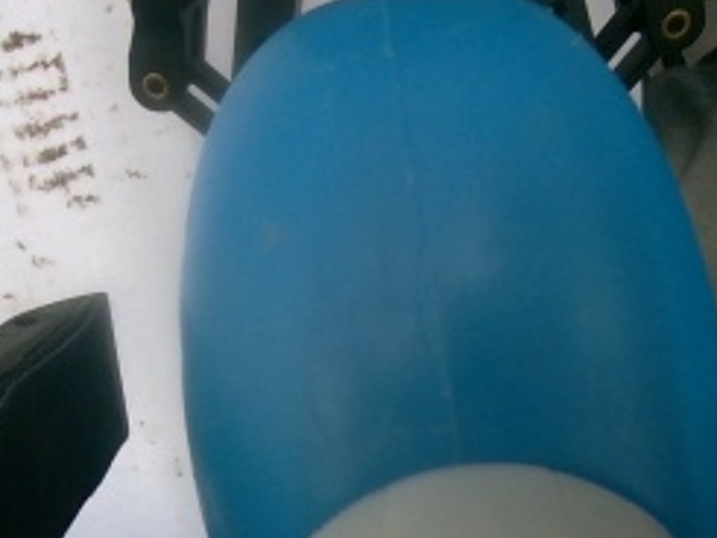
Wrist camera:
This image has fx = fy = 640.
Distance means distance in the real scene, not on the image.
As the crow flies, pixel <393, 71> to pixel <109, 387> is 6 cm.
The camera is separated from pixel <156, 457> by 31 cm.
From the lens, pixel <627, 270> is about 7 cm away.
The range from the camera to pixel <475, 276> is 6 cm.
